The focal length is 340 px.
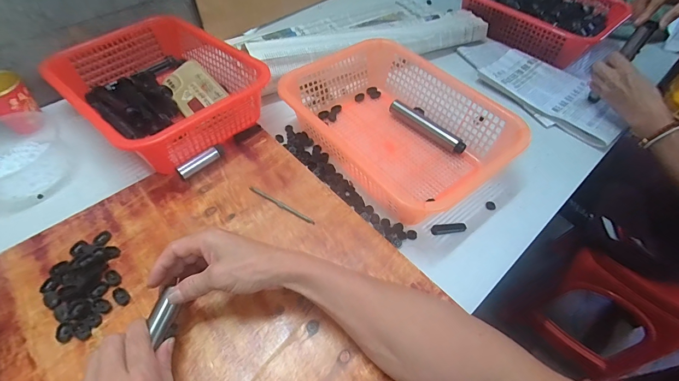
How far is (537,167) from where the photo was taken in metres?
0.562

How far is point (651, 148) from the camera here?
546 mm

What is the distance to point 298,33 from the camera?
0.773 meters

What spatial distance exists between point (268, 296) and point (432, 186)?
0.293 meters

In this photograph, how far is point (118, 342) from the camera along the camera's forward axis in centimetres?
31.2

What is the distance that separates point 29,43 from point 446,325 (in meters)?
0.749

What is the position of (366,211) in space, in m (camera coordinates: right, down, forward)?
(0.039, 0.031, 0.499)

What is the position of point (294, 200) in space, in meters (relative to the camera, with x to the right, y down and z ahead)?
(-0.066, 0.014, 0.498)

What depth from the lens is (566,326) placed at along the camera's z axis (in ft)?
3.675

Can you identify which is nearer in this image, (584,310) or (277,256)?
(277,256)

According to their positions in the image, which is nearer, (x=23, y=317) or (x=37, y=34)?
(x=23, y=317)

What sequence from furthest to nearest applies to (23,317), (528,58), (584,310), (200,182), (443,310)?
(584,310) → (528,58) → (200,182) → (23,317) → (443,310)

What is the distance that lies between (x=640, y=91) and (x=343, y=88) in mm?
487

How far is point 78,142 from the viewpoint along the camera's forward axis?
22.03 inches

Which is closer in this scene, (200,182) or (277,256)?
(277,256)

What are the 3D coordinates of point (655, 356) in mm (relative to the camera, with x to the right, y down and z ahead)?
(696, 366, 747)

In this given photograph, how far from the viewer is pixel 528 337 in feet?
3.205

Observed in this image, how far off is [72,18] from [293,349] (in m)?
0.642

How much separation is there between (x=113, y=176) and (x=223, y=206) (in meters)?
0.200

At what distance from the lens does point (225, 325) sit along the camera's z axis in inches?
15.29

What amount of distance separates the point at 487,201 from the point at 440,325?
0.843ft

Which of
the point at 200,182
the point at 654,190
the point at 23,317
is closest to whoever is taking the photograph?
the point at 23,317

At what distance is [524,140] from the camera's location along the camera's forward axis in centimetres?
49.3
